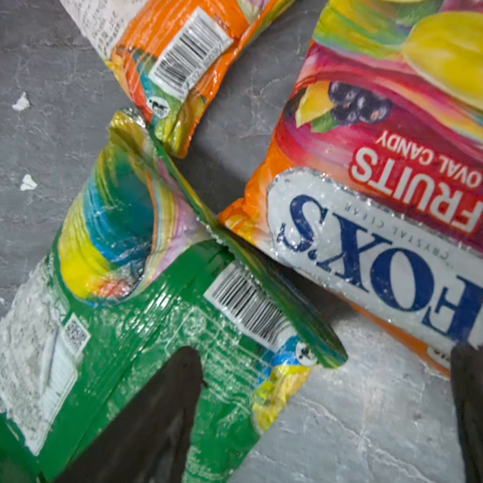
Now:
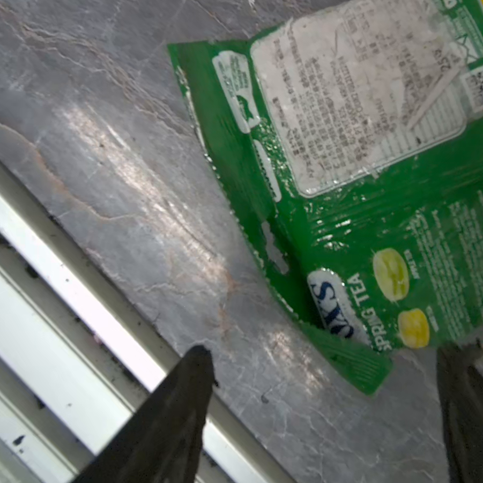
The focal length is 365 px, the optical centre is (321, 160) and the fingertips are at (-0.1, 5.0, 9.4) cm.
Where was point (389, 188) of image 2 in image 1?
[65, 433]
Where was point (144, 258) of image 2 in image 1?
out of view
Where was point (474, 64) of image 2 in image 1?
[64, 320]
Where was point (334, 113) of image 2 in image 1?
[17, 391]
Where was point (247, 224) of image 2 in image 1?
out of view
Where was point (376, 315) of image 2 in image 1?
out of view
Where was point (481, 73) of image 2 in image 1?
[69, 326]
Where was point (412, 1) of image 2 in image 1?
[35, 282]
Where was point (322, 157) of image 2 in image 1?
[29, 424]
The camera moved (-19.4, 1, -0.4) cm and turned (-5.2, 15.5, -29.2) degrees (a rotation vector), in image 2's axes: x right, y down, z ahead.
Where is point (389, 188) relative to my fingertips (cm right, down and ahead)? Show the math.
Same point in image 1: (65, 433)
Lens distortion: small
With the camera's turn undone = (65, 433) rotated by (5.2, -15.5, 29.2) degrees = (-236, 239)
Shift in x = -236 - 389 = -625 px
Pixels from centre = -236 - 321 = -557 px
Depth = (focal length * move right - pixels from centre * move ahead) / shift = (365 * (-19.4) - (-557) * (-0.4)) / (-625) = (-7081 - 222.8) / (-625) = -7303.8 / (-625) = 11.7 cm
Right of the camera = (x - centre x) * depth / focal length = (389 - 321) * 11.7 / 365 = 2.2 cm
Down from the camera = (y - centre y) * depth / focal length = (188 - 160) * 11.7 / 365 = 0.9 cm
From the fingertips = (right, down, depth) - fingertips = (2.2, 0.9, 11.7) - (-0.1, 5.0, 9.4) = (2.3, -4.1, 2.3) cm
Is that point where the fingertips would close? no
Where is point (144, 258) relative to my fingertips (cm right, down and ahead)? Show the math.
Same point in image 1: out of view, so can't triangulate
Estimated depth ≈ 14.1 cm
Right of the camera ≈ -6.9 cm
Down from the camera ≈ 3.6 cm
From the fingertips = (right, down, depth) - fingertips = (-6.9, 3.6, 14.1) - (-0.1, 5.0, 9.4) = (-6.8, -1.4, 4.7) cm
Is that point where the fingertips would close? no
